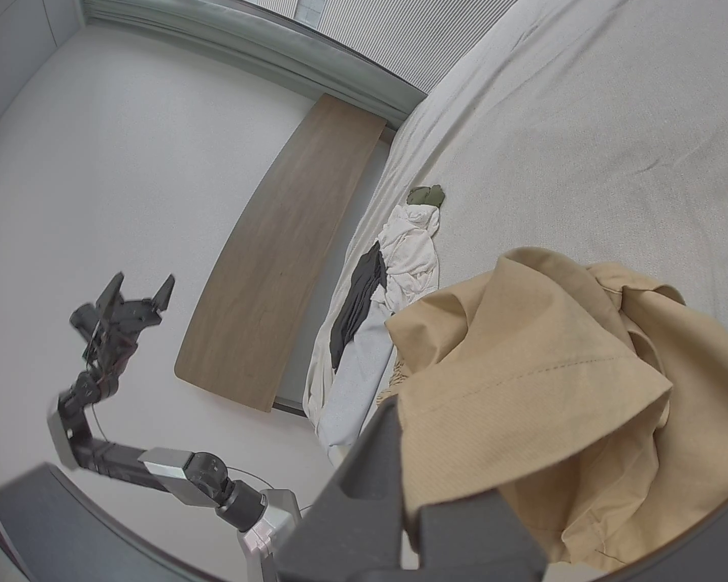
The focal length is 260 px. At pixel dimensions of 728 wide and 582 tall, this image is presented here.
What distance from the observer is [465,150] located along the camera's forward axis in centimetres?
45.2

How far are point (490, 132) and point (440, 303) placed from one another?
1.168ft

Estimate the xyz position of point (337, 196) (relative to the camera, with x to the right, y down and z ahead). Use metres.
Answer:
(-0.127, -0.418, 1.130)

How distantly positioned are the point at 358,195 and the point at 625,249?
1.148m

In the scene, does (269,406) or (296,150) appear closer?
(269,406)

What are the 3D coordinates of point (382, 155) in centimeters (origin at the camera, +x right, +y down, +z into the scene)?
(7.9, -71.1, 126.8)

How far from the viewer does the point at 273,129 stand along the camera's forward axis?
1147mm

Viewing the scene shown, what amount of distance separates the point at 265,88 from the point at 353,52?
0.514 metres

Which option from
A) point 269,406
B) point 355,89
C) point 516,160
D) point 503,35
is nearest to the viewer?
point 516,160

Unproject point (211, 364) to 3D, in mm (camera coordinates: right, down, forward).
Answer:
(-566, 277, 915)

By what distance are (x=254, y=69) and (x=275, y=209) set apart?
892 millimetres

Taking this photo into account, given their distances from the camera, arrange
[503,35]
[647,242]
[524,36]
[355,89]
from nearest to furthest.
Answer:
1. [647,242]
2. [524,36]
3. [503,35]
4. [355,89]

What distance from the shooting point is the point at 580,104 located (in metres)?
0.197

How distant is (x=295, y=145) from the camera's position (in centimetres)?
111.1

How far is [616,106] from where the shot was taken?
149mm

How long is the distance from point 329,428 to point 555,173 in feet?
1.861

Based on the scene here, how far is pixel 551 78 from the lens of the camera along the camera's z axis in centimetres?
25.1

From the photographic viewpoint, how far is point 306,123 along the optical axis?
113.9 cm

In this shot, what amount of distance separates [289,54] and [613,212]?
1455 millimetres

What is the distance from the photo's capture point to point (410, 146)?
2.820ft

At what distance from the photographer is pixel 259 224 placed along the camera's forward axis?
103.1 cm

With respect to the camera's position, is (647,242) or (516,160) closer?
(647,242)

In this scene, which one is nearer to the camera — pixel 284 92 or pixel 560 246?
pixel 560 246
